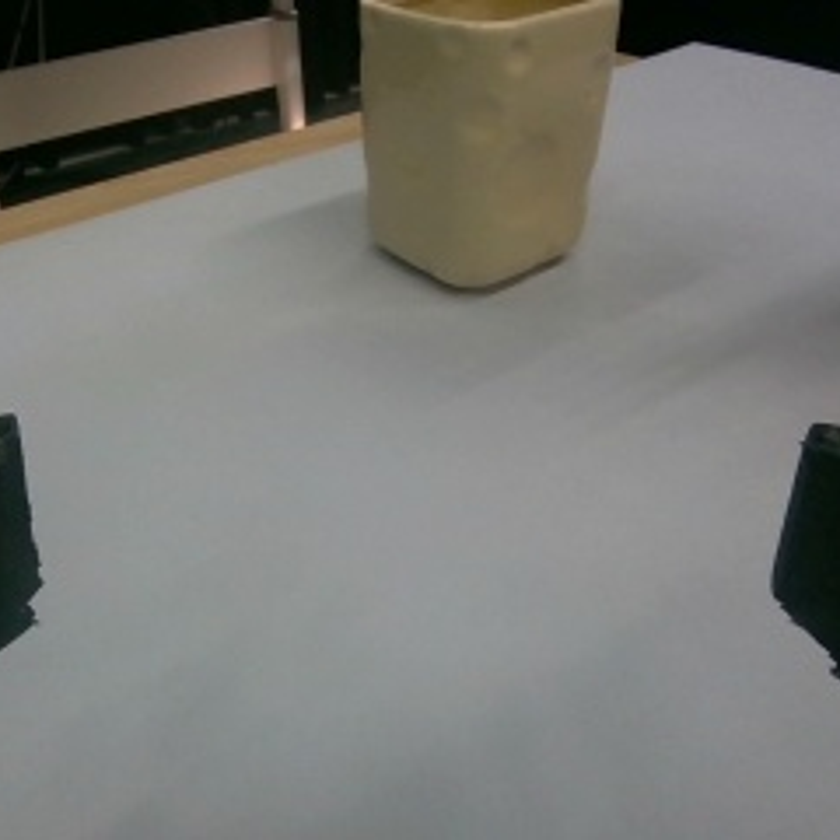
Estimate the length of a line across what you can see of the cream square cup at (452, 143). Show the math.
Actual size: about 9.6 cm
Endpoints: (365, 143), (596, 143)
Apparent size = 596 - 365 = 231 px
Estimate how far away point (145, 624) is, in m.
0.21
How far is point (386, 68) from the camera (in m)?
0.30
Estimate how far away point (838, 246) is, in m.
0.35
